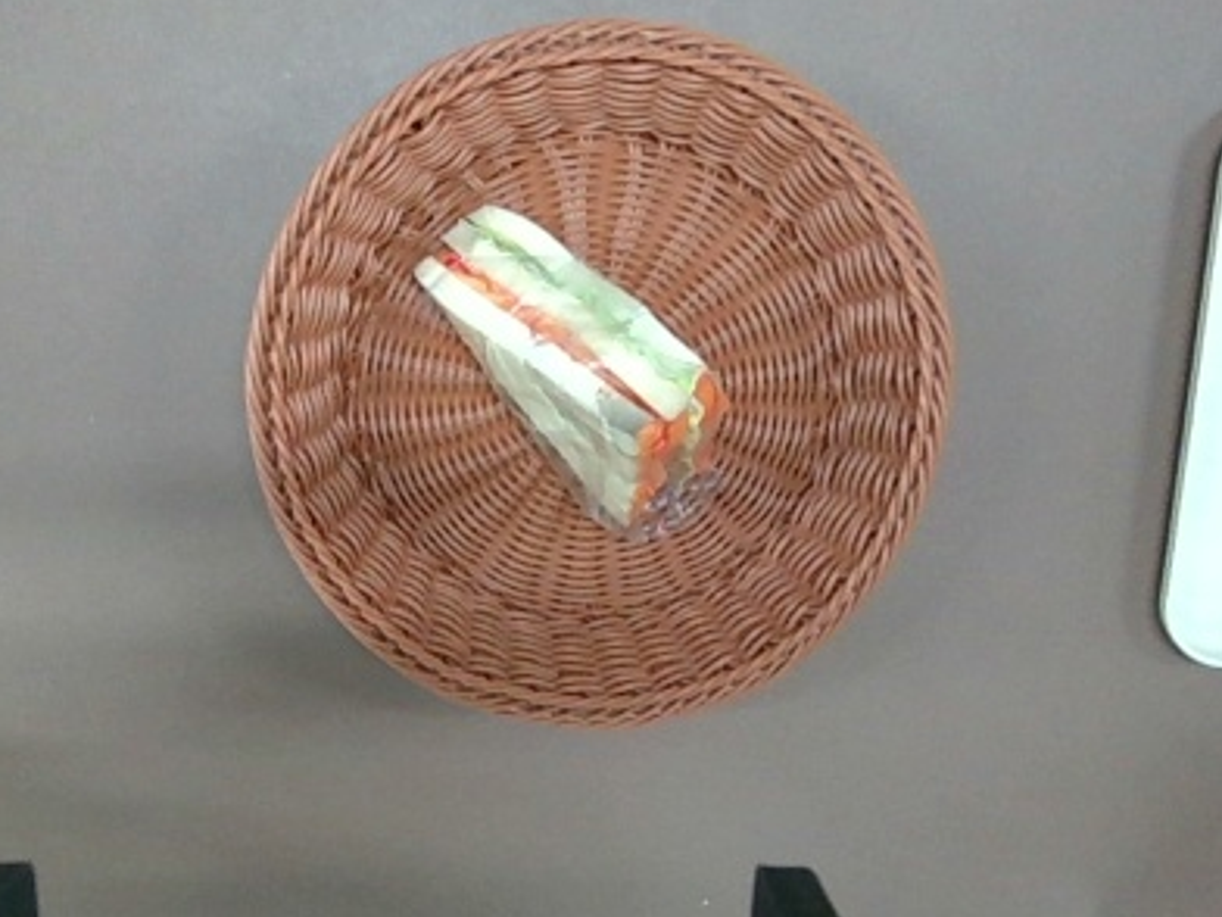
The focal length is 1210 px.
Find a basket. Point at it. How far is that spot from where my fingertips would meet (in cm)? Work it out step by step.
Where the fingertips would meet: at (405, 884), depth ≈ 16.3 cm
Basket: at (684, 166), depth ≈ 52.5 cm
Ahead = object depth − fingertip depth = 52.5 − 16.3 = 36.2 cm
Right of the fingertips ≈ 9.4 cm
Down from the fingertips ≈ -19.6 cm
Straight-line distance = √(ahead² + right² + down²) = √(36.2² + 9.4² + (-19.6)²) = 42.2 cm
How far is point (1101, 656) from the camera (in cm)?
58.9
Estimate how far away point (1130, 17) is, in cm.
52.6
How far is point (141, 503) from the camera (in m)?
0.565
